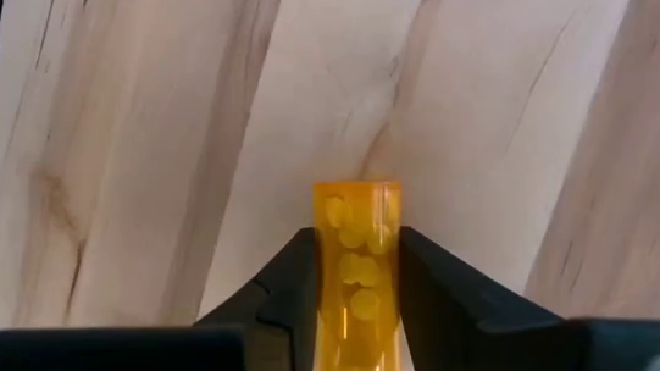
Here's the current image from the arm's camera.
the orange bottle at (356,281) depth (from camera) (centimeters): 9.5
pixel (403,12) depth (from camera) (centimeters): 10.7
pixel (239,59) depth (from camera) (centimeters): 11.6
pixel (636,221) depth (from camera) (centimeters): 10.2
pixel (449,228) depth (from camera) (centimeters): 11.0
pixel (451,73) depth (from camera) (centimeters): 10.7
